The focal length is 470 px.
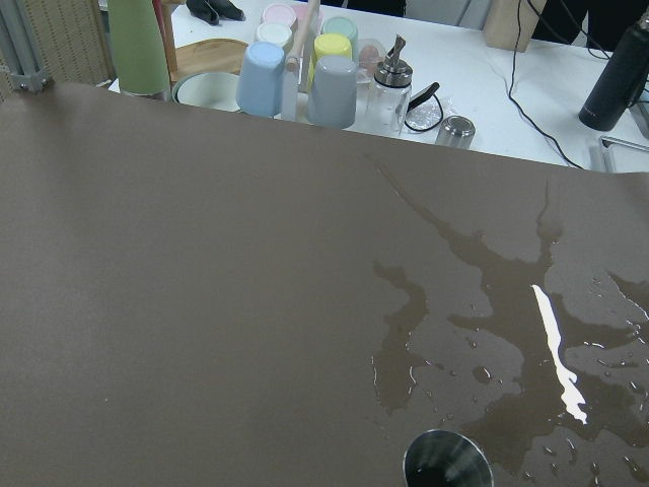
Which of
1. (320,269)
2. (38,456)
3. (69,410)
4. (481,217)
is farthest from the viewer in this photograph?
(481,217)

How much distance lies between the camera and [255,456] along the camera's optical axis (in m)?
0.35

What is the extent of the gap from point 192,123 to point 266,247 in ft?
0.75

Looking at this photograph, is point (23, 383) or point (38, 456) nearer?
point (38, 456)

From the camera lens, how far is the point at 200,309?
425 millimetres

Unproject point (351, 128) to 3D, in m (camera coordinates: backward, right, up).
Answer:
(-0.703, 0.039, 0.175)

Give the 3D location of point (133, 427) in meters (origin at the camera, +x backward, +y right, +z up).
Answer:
(-0.350, -0.142, -0.135)

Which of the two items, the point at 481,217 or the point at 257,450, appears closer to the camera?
the point at 257,450

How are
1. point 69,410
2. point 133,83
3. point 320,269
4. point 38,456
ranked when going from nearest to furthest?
point 38,456 < point 69,410 < point 320,269 < point 133,83

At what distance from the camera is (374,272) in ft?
1.56

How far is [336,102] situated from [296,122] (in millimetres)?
63

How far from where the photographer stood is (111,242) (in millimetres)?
463

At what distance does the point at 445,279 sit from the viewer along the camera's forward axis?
0.48m

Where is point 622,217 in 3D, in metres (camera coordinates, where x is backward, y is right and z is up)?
(-0.578, 0.365, 0.035)

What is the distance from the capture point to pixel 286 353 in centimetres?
40.5

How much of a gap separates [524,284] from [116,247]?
41.3 cm

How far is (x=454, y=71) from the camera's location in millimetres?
1017

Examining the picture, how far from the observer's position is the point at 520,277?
495 mm

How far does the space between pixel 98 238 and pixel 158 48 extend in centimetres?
32.3

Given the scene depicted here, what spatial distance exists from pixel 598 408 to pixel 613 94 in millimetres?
690

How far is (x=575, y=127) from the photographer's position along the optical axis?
916mm

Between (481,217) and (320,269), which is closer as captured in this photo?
(320,269)

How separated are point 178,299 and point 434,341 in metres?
0.24
